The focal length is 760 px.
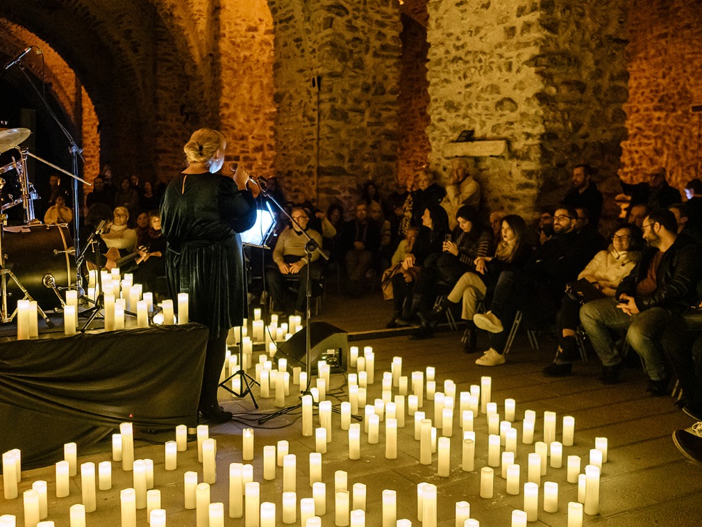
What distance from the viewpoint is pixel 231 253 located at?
4.46 m

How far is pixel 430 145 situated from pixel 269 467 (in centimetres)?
564

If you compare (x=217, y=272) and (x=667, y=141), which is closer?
(x=217, y=272)

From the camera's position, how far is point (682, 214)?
6.14 metres

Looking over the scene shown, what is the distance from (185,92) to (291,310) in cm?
878

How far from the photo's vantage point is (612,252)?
225 inches

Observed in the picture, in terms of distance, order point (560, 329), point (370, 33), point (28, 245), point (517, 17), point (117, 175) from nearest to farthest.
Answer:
point (28, 245) < point (560, 329) < point (517, 17) < point (370, 33) < point (117, 175)

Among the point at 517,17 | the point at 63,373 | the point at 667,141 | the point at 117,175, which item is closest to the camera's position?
the point at 63,373

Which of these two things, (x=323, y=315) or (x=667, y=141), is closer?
(x=323, y=315)

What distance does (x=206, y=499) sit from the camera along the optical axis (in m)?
3.11

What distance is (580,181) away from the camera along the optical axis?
23.3ft

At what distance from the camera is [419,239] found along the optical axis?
7323 millimetres

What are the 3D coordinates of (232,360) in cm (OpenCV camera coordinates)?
(-87, 71, 556)

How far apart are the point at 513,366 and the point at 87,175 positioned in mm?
17360

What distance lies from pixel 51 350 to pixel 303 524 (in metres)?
1.69

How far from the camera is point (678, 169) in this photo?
1393 cm

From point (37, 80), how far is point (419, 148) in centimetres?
1211

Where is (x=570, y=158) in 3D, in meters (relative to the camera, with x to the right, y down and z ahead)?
(2.16, -1.04, 7.60)

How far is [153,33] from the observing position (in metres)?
15.6

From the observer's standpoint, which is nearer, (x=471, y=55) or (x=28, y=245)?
(x=28, y=245)

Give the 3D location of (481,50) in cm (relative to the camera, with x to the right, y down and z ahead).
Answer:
(135, -222, 792)

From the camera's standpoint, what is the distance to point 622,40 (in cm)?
781

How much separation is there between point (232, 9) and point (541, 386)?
10.5 m
